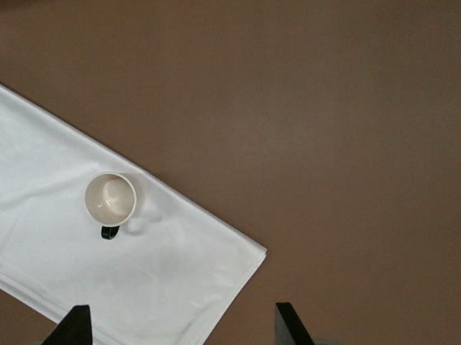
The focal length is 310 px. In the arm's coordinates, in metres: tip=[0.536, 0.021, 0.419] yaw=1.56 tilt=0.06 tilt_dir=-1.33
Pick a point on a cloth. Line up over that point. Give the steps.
Cloth: at (158, 285)
Going straight down, the gripper lands at: (207, 202)
Gap right in the image ~ -0.085 m
Gap up in the image ~ -0.145 m
Image right, in the arm's axes = (cos(yaw), sin(yaw)) = (cos(1.56), sin(1.56)) = (0.011, 1.000)
Image up, in the arm's axes = (-sin(yaw), cos(yaw)) = (-1.000, 0.011)
Move = gap right * image right + gap up * image up = -0.085 * (0.011, 1.000) + (-0.145) * (-1.000, 0.011) = (0.144, -0.087) m
Goal = tip + move = (0.536, 0.021) + (0.144, -0.087) = (0.680, -0.066) m
Length of the move = sqrt(0.144**2 + (-0.087)**2) = 0.168 m
Already lined up (within 0.02 m)? 0.168 >= 0.02, so no
